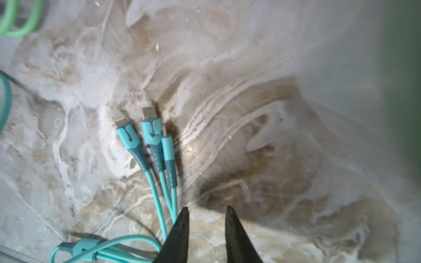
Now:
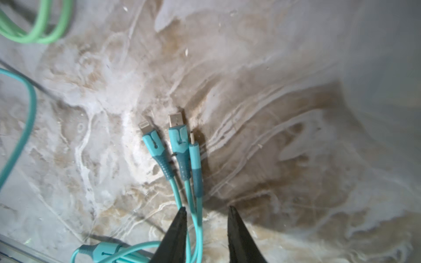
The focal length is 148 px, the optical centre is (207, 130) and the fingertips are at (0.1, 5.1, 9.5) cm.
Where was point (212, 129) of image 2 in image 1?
[185, 122]
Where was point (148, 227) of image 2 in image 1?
[128, 221]
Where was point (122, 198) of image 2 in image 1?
[101, 193]
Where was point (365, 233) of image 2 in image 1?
[328, 219]
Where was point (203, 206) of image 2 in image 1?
[179, 198]
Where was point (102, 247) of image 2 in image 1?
[83, 243]
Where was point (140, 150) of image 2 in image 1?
[117, 143]
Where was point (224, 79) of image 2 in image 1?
[194, 73]
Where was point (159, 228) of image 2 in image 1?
[139, 222]
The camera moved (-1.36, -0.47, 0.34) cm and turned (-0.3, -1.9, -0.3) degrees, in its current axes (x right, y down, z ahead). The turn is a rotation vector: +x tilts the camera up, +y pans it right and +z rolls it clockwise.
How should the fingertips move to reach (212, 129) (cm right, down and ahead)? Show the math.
Same point in image 1: (185, 122)
Lens distortion: small
Without the rotation = (185, 122) rotated by (0.3, 1.9, 0.3) degrees = (190, 121)
Parallax in x = 190 - 212 = -22 px
Pixels from centre = 190 - 207 = -17 px
Depth = (focal length * move right - pixels from centre * move ahead) / parallax = (148 * (-1.36) - (-17) * 0.34) / (-22) = (-201.28 - (-5.78)) / (-22) = -195.5 / (-22) = 8.9 cm
Right of the camera = (x - centre x) * depth / focal length = (212 - 207) * 8.9 / 148 = 0.3 cm
Down from the camera = (y - centre y) * depth / focal length = (129 - 130) * 8.9 / 148 = -0.1 cm
From the fingertips = (right, down, depth) - fingertips = (0.3, -0.1, 8.9) - (0.1, 5.1, 9.5) = (0.2, -5.2, -0.6) cm
Would the fingertips close on that exact spot? no
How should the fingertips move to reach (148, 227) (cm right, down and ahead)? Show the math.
Same point in image 1: (128, 221)
Lens distortion: small
Without the rotation = (128, 221) rotated by (0.3, 1.9, 0.3) degrees = (134, 218)
Parallax in x = 134 - 148 = -14 px
Pixels from centre = 134 - 207 = -73 px
Depth = (focal length * move right - pixels from centre * move ahead) / parallax = (148 * (-1.36) - (-73) * 0.34) / (-14) = (-201.28 - (-24.82)) / (-14) = -176.46 / (-14) = 12.6 cm
Right of the camera ~ -5.0 cm
Down from the camera ~ 7.7 cm
From the fingertips = (right, down, depth) - fingertips = (-5.0, 7.7, 12.6) - (0.1, 5.1, 9.5) = (-5.1, 2.6, 3.1) cm
Would the fingertips close on that exact spot? no
